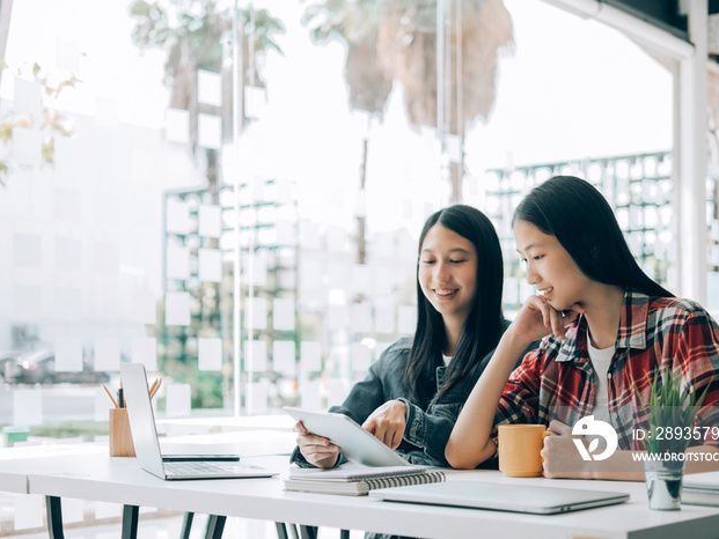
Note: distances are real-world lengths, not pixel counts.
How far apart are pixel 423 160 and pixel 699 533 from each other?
3806 mm

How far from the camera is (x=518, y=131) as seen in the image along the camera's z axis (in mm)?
5272

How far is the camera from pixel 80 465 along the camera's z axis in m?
1.79

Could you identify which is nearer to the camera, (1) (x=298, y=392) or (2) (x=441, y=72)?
(1) (x=298, y=392)

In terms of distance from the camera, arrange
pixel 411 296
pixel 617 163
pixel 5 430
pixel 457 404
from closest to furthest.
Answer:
pixel 457 404
pixel 5 430
pixel 411 296
pixel 617 163

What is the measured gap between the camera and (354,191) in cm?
436

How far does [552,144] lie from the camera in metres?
5.45

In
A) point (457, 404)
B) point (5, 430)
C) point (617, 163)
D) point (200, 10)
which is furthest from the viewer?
point (617, 163)

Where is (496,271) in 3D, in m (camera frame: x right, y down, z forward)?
(0.30, 0.00, 2.10)

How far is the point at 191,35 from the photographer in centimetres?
367

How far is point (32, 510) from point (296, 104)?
1971 millimetres

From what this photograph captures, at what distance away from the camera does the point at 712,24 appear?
6503mm

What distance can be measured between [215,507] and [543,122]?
4.45 metres

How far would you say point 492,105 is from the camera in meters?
5.16

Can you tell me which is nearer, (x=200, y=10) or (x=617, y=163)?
(x=200, y=10)

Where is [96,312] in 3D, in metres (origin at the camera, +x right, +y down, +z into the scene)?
(-0.90, 0.15, 3.26)

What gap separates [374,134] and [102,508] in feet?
6.98

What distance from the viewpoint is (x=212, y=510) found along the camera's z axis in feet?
4.30

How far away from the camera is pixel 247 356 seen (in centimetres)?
381

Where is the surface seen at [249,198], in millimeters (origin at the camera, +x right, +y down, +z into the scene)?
(-443, -287, 3829)

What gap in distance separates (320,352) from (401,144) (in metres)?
1.16

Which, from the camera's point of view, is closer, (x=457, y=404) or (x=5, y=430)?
(x=457, y=404)

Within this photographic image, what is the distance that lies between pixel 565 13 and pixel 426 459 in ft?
14.5
